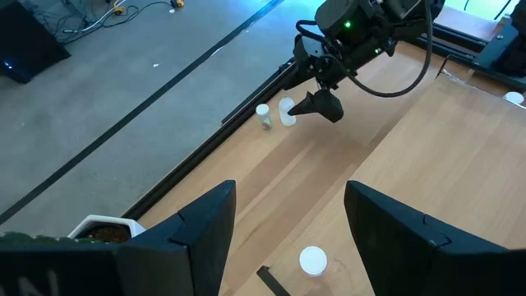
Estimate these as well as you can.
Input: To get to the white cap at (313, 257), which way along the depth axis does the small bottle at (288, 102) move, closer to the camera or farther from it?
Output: closer
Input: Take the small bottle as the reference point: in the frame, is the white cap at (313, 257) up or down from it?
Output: down
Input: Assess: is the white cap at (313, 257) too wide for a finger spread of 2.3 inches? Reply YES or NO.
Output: NO
